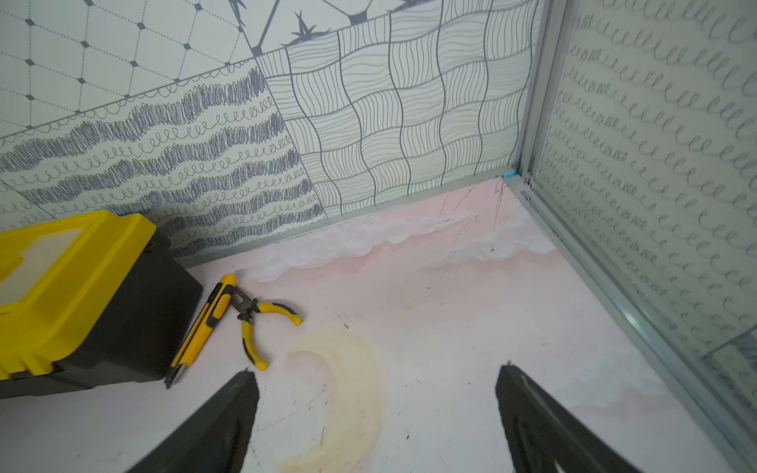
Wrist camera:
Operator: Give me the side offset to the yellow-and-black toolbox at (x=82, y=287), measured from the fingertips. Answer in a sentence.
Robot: For the fingers to line up with the yellow-and-black toolbox, the hand should shift 33.1 cm to the left.
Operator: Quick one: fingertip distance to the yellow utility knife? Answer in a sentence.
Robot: The straight-line distance between the gripper tips and the yellow utility knife is 39.9 cm.
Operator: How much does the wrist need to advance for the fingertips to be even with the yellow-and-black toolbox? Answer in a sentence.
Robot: Measured along the approach axis, the fingertips are short of the yellow-and-black toolbox by 17.5 cm.
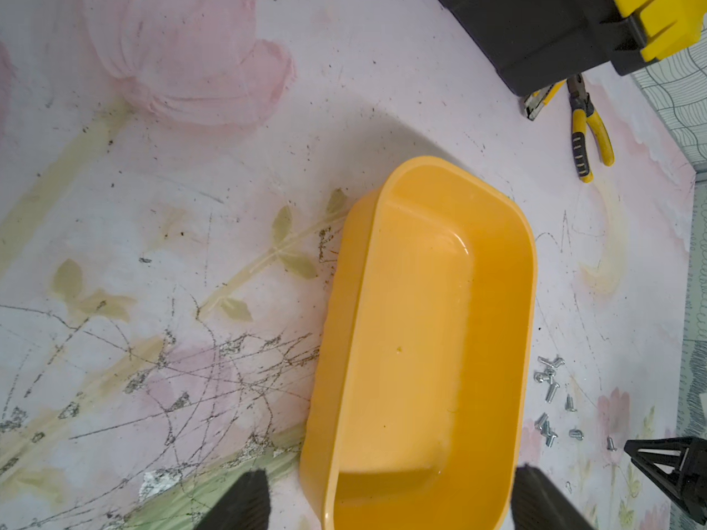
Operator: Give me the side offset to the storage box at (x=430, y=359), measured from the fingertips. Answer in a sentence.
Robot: For the fingers to line up with the storage box, the hand should shift 3.3 cm to the right.
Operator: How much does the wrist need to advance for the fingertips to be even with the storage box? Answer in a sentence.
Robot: Measured along the approach axis, the fingertips are short of the storage box by 19.4 cm.
